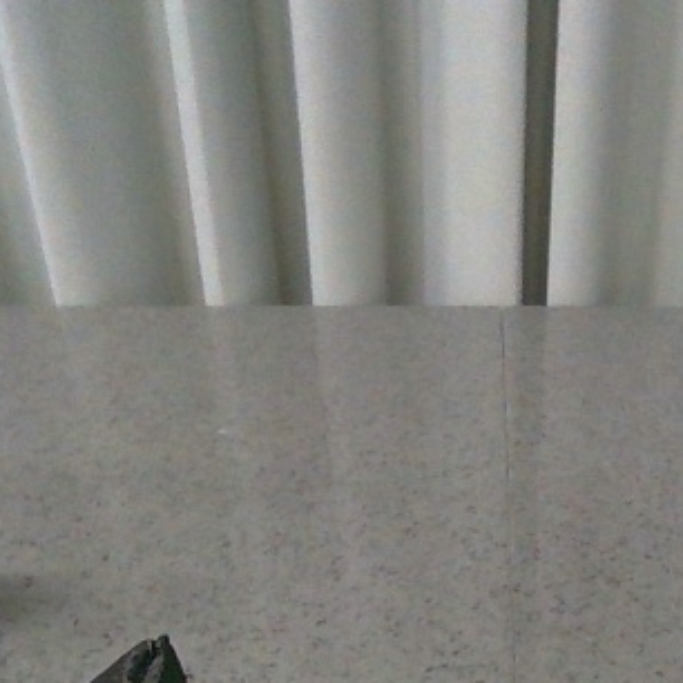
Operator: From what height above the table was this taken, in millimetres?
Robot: 235mm
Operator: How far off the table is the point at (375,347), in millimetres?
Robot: 0mm
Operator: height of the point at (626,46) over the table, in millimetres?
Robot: 172mm
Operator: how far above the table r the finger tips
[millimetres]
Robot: 164mm
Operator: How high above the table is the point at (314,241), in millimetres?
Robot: 37mm
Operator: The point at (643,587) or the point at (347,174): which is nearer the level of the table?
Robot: the point at (643,587)
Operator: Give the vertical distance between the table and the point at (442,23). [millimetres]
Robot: 184mm
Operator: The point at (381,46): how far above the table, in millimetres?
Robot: 170mm
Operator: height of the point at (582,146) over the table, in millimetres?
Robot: 109mm
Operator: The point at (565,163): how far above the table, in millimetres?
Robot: 97mm
